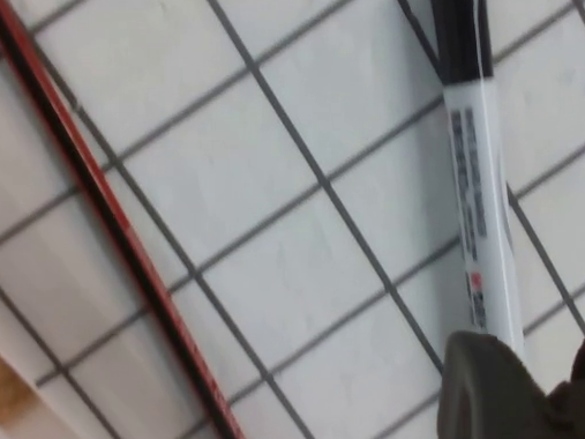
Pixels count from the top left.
**Question:** distance the spot at (497, 201) and the spot at (527, 20)
In cm, please. Roughly is fine. Reply in plain English.
**Answer:** The straight-line distance between the spot at (497, 201) and the spot at (527, 20) is 6 centimetres.

**Question:** So how far away from us is the spot at (527, 20) in this picture? In cm, please. Roughly is fine. Reply in plain English.
**Answer:** From the lens, the spot at (527, 20) is about 22 centimetres away.

**Question:** How distant is the spot at (464, 66) from the spot at (313, 224)? In cm, please. Roughly is fine. Reply in plain English.
**Answer:** The spot at (313, 224) and the spot at (464, 66) sit about 6 centimetres from each other.

**Question:** Is the spot at (313, 224) less than 39 centimetres from the camera? Write 1 for yes and 0 for no.
**Answer:** 1

